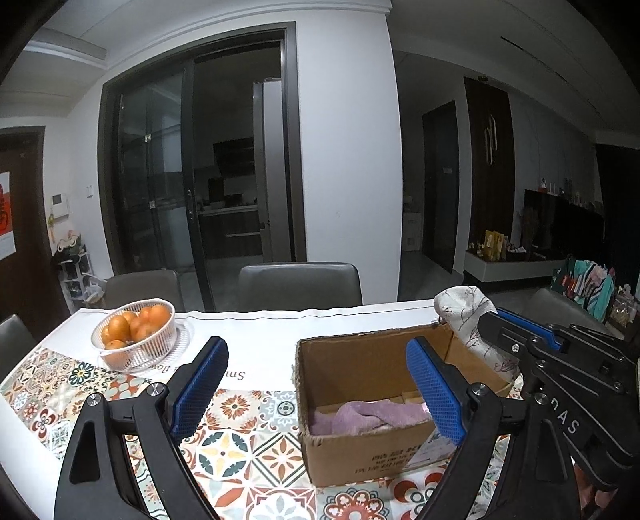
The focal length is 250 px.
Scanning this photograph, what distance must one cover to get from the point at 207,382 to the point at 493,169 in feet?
9.465

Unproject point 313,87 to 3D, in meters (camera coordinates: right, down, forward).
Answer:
(-0.022, -1.057, 1.123)

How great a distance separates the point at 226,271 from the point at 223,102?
2382 mm

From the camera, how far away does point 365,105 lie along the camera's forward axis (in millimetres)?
1167

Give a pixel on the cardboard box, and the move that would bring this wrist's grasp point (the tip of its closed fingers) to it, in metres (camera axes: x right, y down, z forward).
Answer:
(360,448), offset (0.040, 0.128, 0.052)

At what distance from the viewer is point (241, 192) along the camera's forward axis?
339.7 centimetres

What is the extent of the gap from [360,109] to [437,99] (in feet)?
6.935

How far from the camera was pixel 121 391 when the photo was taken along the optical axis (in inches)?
13.80

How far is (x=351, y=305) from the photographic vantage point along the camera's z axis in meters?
0.691

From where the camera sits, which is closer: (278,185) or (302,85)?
(302,85)

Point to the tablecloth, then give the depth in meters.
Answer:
[236, 408], 0.362 meters

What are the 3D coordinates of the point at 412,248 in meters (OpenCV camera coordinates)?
(1.436, -0.357, 3.528)

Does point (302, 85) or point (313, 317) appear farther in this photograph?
point (302, 85)

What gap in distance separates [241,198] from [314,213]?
2457mm

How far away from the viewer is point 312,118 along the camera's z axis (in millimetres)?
1196

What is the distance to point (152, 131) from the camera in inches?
48.70

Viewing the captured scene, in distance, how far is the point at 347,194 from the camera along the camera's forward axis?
4.468 ft

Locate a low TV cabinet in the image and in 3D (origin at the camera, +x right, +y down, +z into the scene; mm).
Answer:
(516,264), at (2024, -77, 1897)

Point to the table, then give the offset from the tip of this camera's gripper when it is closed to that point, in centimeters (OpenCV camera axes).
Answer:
(360, 316), offset (11.3, 8.1, 50.1)

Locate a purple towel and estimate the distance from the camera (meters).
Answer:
(360,416), 0.251 meters

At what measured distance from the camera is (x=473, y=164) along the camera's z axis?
6.377 ft

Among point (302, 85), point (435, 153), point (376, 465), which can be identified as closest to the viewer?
point (376, 465)
